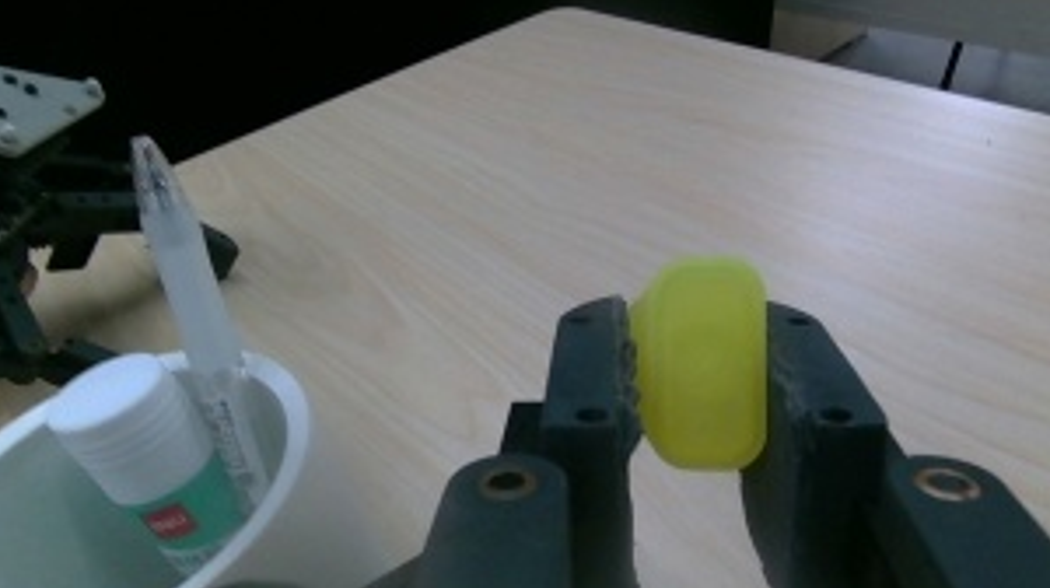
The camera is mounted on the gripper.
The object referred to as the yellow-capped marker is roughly 3 centimetres long.
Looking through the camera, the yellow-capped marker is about 9 centimetres away.
